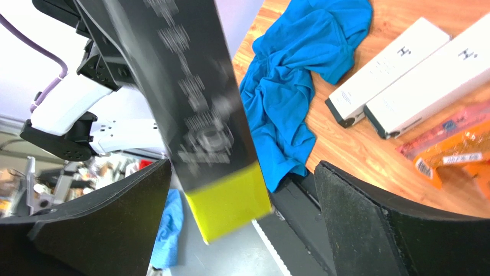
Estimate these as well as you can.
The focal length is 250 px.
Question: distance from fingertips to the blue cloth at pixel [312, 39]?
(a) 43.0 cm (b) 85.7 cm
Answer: (a) 43.0 cm

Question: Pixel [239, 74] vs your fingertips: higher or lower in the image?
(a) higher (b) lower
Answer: (a) higher

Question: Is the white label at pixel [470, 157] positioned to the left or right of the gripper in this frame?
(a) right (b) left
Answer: (a) right

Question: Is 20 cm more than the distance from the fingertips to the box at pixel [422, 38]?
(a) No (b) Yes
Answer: (a) No

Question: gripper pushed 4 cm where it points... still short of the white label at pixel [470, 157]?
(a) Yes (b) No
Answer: (a) Yes

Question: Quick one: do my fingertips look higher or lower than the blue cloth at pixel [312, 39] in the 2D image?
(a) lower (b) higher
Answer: (a) lower

